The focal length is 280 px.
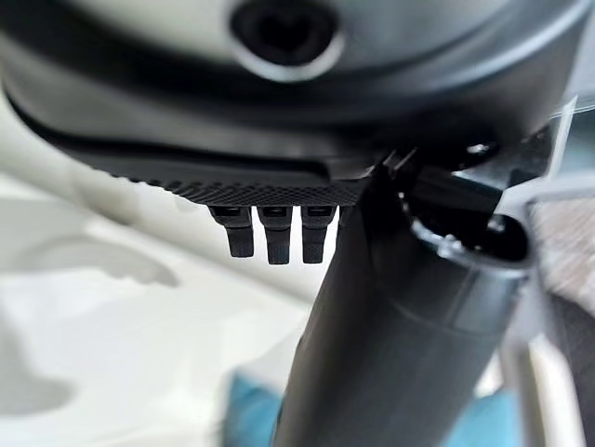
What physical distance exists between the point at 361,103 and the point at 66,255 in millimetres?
296

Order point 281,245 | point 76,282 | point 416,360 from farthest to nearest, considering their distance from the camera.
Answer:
point 76,282 > point 281,245 > point 416,360

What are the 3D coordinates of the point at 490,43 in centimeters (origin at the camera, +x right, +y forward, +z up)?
(2.5, 4.0, 2.7)

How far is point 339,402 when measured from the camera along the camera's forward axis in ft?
0.236

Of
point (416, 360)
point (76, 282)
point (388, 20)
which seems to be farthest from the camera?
point (76, 282)

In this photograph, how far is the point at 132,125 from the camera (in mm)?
51

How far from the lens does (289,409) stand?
9.2 centimetres

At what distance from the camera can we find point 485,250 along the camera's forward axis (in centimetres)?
6.2

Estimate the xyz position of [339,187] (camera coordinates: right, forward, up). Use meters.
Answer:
(0.008, 0.079, 0.013)

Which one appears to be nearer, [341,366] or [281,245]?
[341,366]

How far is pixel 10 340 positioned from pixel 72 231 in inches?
3.64

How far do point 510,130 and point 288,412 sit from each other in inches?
3.83

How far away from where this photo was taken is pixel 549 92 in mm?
49

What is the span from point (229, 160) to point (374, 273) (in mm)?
40

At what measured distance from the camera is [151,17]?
3.8cm

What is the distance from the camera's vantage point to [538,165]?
0.063 m

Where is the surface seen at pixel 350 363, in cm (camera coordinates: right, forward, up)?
(1.0, 6.8, -3.1)

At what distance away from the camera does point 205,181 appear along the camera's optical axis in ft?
0.227

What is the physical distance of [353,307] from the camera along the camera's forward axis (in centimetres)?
6.6

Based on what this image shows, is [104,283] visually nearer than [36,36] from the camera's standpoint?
No

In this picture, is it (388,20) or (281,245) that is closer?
(388,20)

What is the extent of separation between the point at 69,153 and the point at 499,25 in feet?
0.254

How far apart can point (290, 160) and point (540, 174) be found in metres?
0.058
